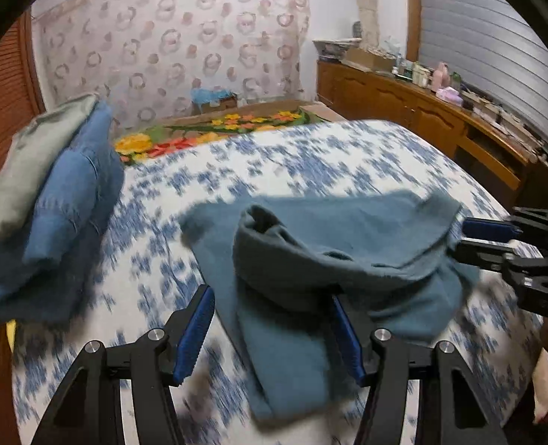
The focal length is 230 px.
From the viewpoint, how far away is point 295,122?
1.175 meters

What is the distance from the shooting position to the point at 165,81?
1.613 meters

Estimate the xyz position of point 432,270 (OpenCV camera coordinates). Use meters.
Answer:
(0.125, 0.036, 0.149)

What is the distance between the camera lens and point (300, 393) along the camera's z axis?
10.1 cm

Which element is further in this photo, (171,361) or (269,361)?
(269,361)

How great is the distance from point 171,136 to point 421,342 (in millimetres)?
1283

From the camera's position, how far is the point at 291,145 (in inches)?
13.68

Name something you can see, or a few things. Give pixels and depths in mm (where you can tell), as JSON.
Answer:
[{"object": "blue-flowered bedspread", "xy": [298, 162], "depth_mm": 312}, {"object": "flowered blanket", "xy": [219, 132], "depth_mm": 1096}, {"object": "wooden sideboard", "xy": [444, 120], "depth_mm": 1052}, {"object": "teal pants", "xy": [335, 259]}]

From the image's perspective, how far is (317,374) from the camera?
0.109 m

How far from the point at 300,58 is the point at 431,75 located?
1.288 metres

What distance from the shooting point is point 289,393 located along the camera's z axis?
0.100 meters

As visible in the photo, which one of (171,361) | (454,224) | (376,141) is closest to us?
(171,361)

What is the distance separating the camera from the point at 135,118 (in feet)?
5.602

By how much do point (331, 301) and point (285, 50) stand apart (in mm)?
2423

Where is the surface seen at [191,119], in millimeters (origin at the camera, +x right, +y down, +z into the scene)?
(-506, -645, 1272)

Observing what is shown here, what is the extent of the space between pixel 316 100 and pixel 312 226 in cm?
252.0

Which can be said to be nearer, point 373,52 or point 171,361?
point 171,361

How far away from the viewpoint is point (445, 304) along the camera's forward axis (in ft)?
0.449
